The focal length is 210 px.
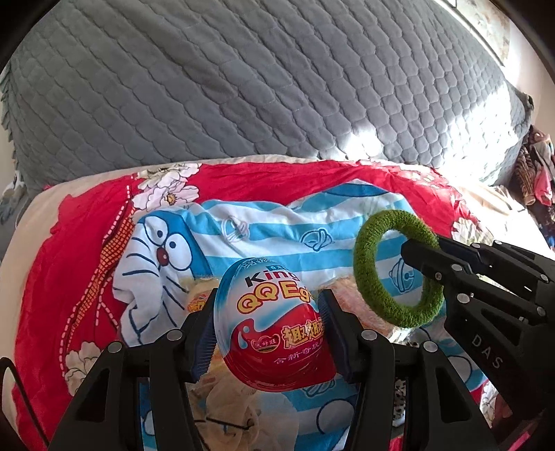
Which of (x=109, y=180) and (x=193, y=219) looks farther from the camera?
(x=109, y=180)

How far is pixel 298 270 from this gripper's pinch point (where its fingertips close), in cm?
8.8

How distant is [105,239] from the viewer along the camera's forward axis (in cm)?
20.3

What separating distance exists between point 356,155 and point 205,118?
1.061ft

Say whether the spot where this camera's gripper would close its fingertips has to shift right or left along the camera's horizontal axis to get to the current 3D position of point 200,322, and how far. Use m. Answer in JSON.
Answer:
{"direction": "left", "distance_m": 0.033}

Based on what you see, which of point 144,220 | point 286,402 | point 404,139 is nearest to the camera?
point 286,402

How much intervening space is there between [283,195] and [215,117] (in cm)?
20.5

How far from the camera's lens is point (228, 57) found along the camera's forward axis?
0.256 m

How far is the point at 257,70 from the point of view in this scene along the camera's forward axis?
291 mm

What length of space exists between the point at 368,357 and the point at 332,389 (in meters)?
0.119

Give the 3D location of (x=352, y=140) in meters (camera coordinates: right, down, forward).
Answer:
(0.169, -0.208, 0.410)

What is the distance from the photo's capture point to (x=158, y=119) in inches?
11.54

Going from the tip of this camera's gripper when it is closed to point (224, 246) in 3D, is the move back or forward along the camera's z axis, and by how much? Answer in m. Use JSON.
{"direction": "forward", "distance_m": 0.082}

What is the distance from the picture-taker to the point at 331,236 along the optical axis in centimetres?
22.0

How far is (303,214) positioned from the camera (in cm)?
22.1

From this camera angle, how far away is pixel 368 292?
0.390ft

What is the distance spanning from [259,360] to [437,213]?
0.342 m

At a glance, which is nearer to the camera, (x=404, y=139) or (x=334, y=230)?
(x=334, y=230)

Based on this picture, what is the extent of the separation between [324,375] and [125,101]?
42.8 centimetres

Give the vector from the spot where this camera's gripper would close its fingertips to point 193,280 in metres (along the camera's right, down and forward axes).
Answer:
(-0.078, 0.007, 0.061)

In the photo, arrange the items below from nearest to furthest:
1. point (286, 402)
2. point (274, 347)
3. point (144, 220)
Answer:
point (274, 347) < point (286, 402) < point (144, 220)

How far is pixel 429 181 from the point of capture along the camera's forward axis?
13.12 inches

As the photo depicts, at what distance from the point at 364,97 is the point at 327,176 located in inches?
8.33

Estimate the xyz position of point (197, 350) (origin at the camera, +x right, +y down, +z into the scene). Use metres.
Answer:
(-0.030, 0.044, 0.070)

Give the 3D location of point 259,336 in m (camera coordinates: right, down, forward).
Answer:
(-0.006, 0.040, 0.081)

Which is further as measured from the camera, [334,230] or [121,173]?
[121,173]

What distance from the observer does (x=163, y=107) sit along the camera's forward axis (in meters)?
0.281
